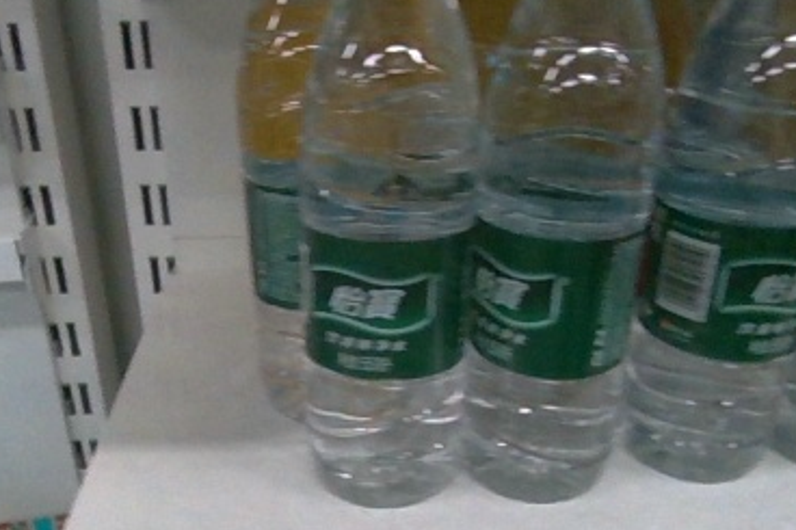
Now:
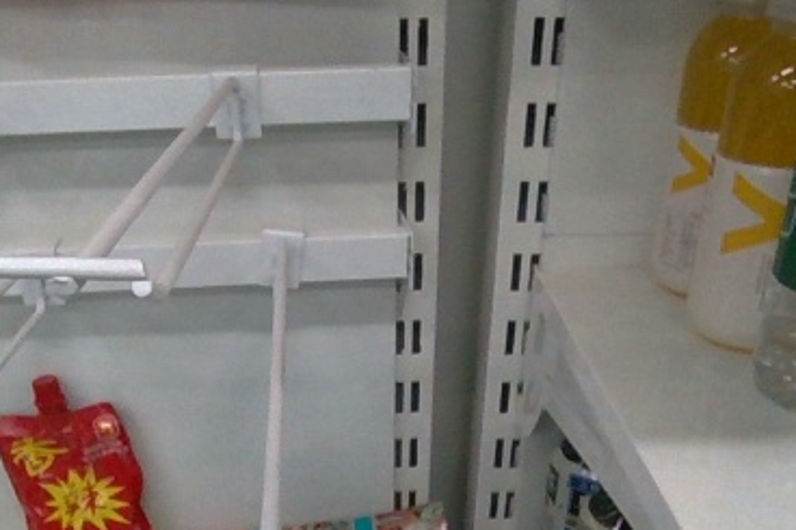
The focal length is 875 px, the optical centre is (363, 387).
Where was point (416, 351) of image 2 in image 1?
[76, 354]
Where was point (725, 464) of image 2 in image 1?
[174, 468]
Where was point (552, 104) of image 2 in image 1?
[155, 108]
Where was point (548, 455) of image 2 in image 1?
hidden
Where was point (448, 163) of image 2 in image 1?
[81, 168]
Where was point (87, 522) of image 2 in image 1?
out of view
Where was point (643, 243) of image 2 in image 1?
hidden
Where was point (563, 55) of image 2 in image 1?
[155, 58]
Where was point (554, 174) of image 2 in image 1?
[172, 177]
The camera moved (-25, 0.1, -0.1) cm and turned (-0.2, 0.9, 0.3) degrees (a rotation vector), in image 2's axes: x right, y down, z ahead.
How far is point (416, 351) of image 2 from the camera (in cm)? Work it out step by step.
Match in image 1: (76, 354)
Lens distortion: small
With the camera's turn undone = (76, 354) rotated by (0.2, -0.9, -0.3) degrees = (60, 352)
Shift in x = 60 − 416 = -356 px
Pixels from centre = 60 − 363 = -303 px
Depth = (focal length × move right − pixels from centre × move ahead) / shift = (875 × (-25) − (-303) × (-0.1)) / (-356) = (-21875 − 30.3) / (-356) = -21905.3 / (-356) = 61.5 cm
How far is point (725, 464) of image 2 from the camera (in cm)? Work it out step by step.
Match in image 1: (174, 468)
Lens distortion: small
With the camera's turn undone = (174, 468) rotated by (0.2, -0.9, -0.3) degrees = (160, 466)
Shift in x = 160 − 725 = -565 px
Pixels from centre = 160 − 363 = -203 px
Depth = (focal length × move right − pixels from centre × move ahead) / shift = (875 × (-25) − (-203) × (-0.1)) / (-565) = (-21875 − 20.3) / (-565) = -21895.3 / (-565) = 38.8 cm
